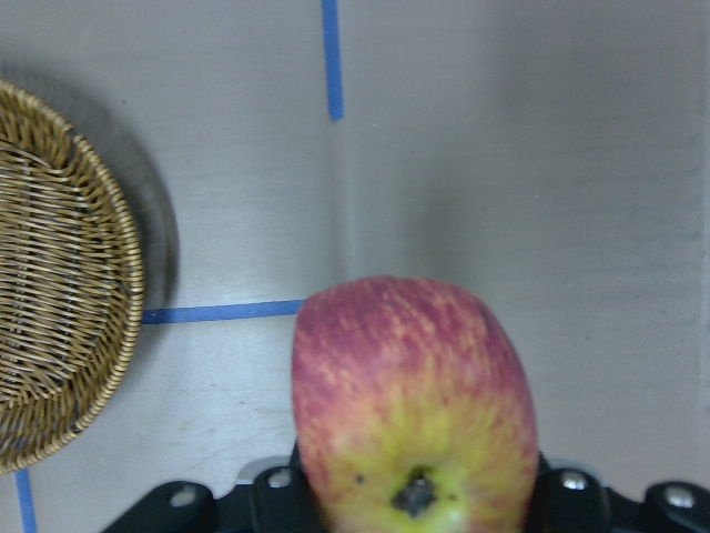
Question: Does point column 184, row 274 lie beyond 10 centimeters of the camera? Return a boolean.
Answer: true

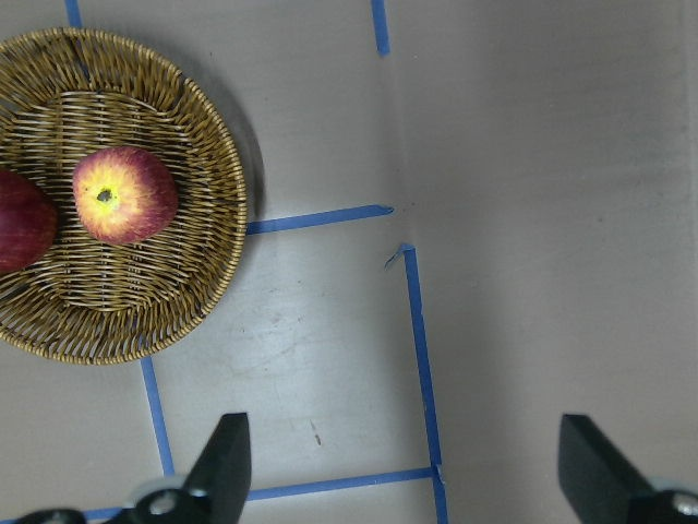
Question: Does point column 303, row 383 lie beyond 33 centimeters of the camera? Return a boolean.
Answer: true

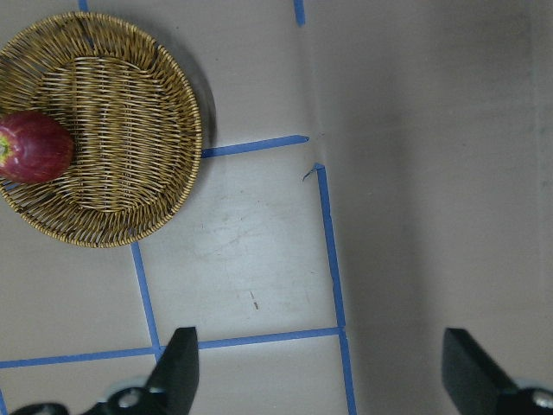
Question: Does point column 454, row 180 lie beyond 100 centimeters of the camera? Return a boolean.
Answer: false

